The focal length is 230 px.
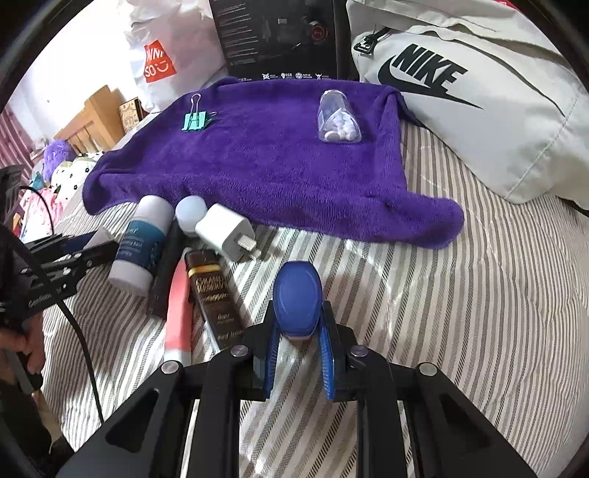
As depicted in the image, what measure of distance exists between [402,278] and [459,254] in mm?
52

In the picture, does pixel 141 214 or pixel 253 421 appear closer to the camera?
pixel 253 421

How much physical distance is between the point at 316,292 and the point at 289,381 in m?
0.06

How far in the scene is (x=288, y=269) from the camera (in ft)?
0.34

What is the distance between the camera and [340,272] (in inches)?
5.39

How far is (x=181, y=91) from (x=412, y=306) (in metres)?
0.48

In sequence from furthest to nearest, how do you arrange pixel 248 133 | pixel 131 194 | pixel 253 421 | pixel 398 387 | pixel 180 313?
1. pixel 248 133
2. pixel 131 194
3. pixel 180 313
4. pixel 253 421
5. pixel 398 387

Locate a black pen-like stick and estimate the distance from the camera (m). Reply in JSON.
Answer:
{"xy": [165, 272], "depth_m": 0.135}

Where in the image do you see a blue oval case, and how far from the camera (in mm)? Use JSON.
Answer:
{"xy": [298, 300], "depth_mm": 94}

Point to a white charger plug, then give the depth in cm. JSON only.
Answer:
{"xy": [226, 232], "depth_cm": 13.0}

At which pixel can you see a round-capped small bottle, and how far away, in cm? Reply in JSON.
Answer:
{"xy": [190, 213], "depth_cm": 13.9}

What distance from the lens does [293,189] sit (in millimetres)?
124

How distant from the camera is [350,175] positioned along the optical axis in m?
0.17

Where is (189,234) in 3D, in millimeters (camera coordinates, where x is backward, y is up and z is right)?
(-147, 11, -78)

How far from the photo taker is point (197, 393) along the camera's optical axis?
0.06 meters

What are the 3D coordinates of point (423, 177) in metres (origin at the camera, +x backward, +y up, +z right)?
(-0.172, 0.065, 0.110)

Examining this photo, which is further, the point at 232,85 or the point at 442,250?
the point at 232,85

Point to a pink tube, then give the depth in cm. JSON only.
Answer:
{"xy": [178, 313], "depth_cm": 12.2}

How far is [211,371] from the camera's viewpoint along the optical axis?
63 millimetres

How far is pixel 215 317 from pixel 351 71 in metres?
0.39

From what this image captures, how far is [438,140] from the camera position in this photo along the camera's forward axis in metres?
0.20

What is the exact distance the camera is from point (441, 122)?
16.9cm
